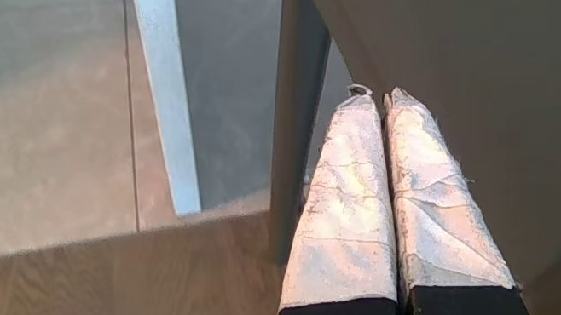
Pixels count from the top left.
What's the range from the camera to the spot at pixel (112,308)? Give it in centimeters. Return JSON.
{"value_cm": 80}
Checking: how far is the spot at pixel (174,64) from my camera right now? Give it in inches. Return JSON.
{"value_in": 26}
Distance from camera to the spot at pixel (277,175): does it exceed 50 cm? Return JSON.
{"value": true}
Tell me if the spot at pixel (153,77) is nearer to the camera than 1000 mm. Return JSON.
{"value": true}
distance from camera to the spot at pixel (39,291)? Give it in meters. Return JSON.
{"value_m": 0.81}
